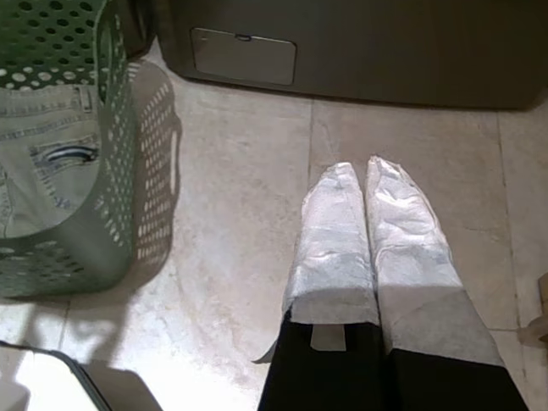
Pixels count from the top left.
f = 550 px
### Depth ordering question: the surface at (3, 157) in front of the surface at (458, 147) relative to the camera? (Y/N)
Y

### Depth ordering question: the surface at (127, 226) in front of the surface at (240, 106) relative to the camera? (Y/N)
Y

### Distance from the surface at (3, 157) to the surface at (239, 279)? Measure in inches. Round it. Spell it out.
Fourteen inches

### Distance, the surface at (127, 226) to the surface at (458, 147)? Measure in inches. Round it. Spell it out.
Twenty-two inches

